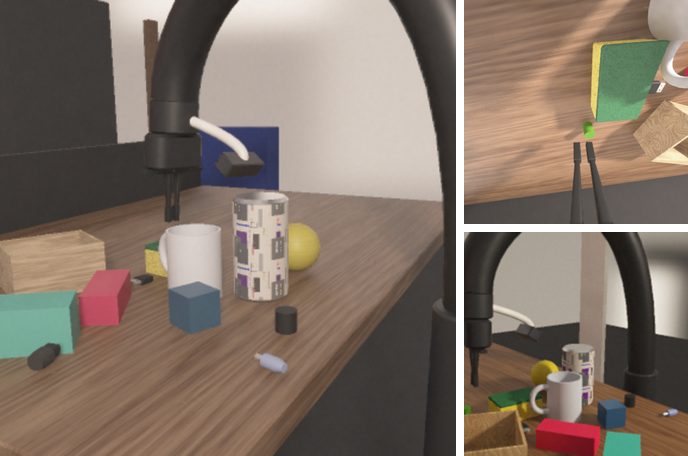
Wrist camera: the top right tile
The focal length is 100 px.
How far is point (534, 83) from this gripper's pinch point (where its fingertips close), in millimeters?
104

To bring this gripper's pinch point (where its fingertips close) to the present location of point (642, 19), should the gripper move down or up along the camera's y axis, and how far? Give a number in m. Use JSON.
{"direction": "up", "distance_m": 0.138}

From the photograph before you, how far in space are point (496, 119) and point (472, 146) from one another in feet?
0.345

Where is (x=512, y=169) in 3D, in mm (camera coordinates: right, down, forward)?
(-175, 159, 278)

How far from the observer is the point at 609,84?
0.103 meters

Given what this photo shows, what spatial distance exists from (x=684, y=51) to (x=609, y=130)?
6.15 inches

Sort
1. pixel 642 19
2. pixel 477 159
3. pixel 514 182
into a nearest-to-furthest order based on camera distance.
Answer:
pixel 642 19 → pixel 477 159 → pixel 514 182

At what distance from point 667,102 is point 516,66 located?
0.232 metres

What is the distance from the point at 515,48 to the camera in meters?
0.113

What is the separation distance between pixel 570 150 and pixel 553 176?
0.493ft

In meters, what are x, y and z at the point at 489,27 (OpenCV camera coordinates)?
(-0.087, -0.085, 0.101)

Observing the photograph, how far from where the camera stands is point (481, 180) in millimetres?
304

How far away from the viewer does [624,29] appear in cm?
10.9

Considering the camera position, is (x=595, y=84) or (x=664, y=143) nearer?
(x=595, y=84)

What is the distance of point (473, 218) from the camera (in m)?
0.410

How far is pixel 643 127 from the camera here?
19.8 cm

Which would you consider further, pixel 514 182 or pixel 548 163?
pixel 514 182

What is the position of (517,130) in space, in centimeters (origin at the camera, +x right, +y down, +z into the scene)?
(-11.1, 3.5, 18.9)

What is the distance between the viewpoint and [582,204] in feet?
1.269

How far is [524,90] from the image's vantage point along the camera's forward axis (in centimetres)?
14.3

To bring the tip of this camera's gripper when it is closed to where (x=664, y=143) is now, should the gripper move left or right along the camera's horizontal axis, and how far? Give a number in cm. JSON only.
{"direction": "right", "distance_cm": 13.1}

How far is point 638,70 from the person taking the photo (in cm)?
9.6

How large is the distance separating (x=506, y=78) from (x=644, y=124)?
0.245 m

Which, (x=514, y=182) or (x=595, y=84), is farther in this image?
(x=514, y=182)

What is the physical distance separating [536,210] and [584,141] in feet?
1.333

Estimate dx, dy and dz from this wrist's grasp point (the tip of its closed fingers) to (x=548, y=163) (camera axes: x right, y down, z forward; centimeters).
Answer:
(-8.4, 9.6, 13.9)

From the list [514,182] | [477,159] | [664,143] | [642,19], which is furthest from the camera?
[514,182]
